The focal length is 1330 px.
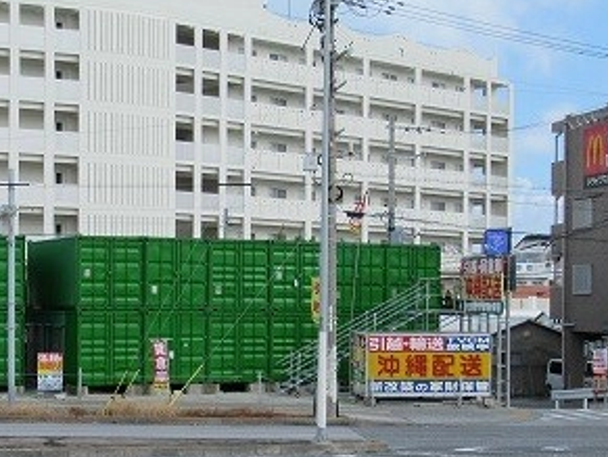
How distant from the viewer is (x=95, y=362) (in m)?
40.3

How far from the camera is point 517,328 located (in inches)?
2021

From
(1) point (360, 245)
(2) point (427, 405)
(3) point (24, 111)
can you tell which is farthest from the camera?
(3) point (24, 111)

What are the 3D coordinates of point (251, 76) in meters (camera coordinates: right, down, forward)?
(-2.98, -8.59, 76.09)

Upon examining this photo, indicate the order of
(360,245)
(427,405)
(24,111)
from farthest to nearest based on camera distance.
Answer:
(24,111) → (360,245) → (427,405)

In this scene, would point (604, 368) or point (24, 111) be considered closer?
point (604, 368)

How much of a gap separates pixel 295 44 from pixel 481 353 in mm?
42970

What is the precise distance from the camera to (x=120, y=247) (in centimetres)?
4132

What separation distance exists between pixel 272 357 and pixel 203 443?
62.0 feet

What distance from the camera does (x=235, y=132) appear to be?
75877mm

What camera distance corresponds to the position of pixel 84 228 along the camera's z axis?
70.0 meters

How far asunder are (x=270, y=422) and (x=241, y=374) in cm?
1156

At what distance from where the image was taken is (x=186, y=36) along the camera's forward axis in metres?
74.7

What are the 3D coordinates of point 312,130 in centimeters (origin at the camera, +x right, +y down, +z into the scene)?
(46, -568, 7827)

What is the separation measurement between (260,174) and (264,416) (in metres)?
44.3

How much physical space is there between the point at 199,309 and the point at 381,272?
6.68m

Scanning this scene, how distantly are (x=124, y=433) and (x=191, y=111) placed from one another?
160 ft

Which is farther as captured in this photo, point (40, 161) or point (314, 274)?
point (40, 161)

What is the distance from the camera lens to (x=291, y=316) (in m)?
42.9

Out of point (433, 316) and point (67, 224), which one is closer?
point (433, 316)

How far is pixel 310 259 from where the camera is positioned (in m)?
43.6

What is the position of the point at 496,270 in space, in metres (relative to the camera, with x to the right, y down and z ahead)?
(5.52, 1.22, 38.92)

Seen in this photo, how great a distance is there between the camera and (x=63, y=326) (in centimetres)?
4171
